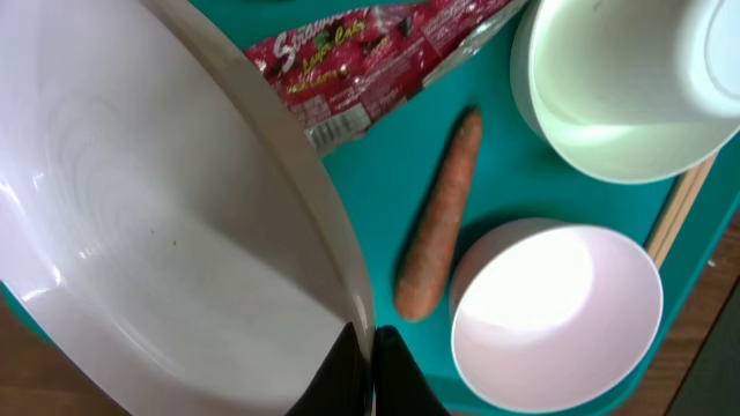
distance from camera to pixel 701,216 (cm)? about 24 cm
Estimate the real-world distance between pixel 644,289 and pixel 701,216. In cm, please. about 7 cm
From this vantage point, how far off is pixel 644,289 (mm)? about 208 mm
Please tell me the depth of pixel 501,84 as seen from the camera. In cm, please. about 21 cm
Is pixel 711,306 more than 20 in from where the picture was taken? no
